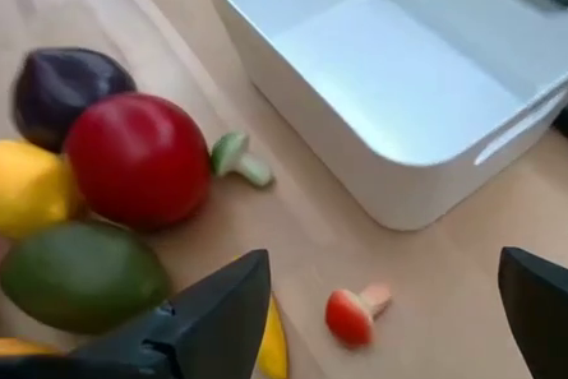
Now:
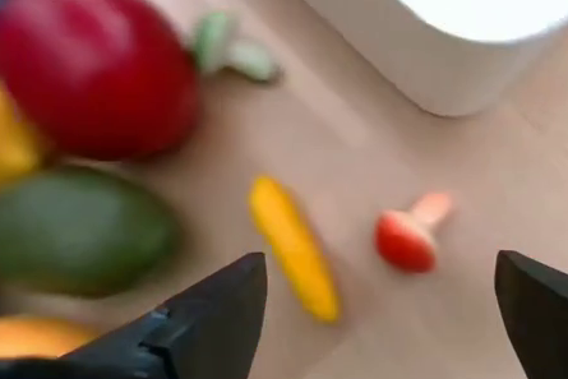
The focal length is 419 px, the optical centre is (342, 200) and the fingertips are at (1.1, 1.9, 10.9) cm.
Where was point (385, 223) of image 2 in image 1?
[336, 299]
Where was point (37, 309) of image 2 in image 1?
[23, 337]
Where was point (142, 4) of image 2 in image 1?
[186, 118]
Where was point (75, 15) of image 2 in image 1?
[139, 118]
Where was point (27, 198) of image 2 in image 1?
[57, 236]
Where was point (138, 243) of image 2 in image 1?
[137, 285]
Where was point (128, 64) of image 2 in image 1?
[167, 155]
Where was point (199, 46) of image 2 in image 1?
[218, 154]
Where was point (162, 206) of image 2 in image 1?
[160, 264]
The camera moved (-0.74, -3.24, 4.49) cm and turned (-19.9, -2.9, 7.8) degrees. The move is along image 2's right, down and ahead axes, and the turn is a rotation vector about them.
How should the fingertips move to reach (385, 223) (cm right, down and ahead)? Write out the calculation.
Same point in image 1: (336, 299)
Lens distortion: small
Without the rotation = (336, 299) rotated by (19.9, 2.9, -7.8) degrees = (361, 150)
Parallax in y = 150 − 223 = -73 px
Pixels from centre = 150 − 200 = -50 px
Depth = (focal length × move down − pixels from centre × move ahead) ÷ parallax = (419 × (-3.24) − (-50) × 4.49) ÷ (-73) = (-1357.56 − (-224.5)) ÷ (-73) = -1133.06 ÷ (-73) = 15.5 cm
Right of the camera = (x − centre x) × depth ÷ focal length = (385 − 342) × 15.5 ÷ 419 = 1.6 cm
Down from the camera = (y − centre y) × depth ÷ focal length = (223 − 200) × 15.5 ÷ 419 = 0.9 cm
From the fingertips = (right, down, depth) − fingertips = (1.6, 0.9, 15.5) − (1.1, 1.9, 10.9) = (0.5, -1.0, 4.6) cm
If I closed now, would that point be between the fingertips? no
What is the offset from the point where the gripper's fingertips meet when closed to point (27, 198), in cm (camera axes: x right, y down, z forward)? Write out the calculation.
Same point in image 1: (57, 236)
Lens distortion: small
Without the rotation = (57, 236) rotated by (19.9, 2.9, -7.8) degrees = (81, 127)
Parallax in y = 127 − 198 = -71 px
Pixels from centre = 127 − 200 = -73 px
Depth = (focal length × move down − pixels from centre × move ahead) ÷ parallax = (419 × (-3.24) − (-73) × 4.49) ÷ (-71) = (-1357.56 − (-327.77)) ÷ (-71) = -1029.79 ÷ (-71) = 14.5 cm
Right of the camera ≈ -11.1 cm
Down from the camera ≈ -0.1 cm
From the fingertips = (right, down, depth) − fingertips = (-11.1, -0.1, 14.5) − (1.1, 1.9, 10.9) = (-12.2, -2.0, 3.6) cm
If I closed now, would that point be between the fingertips? no
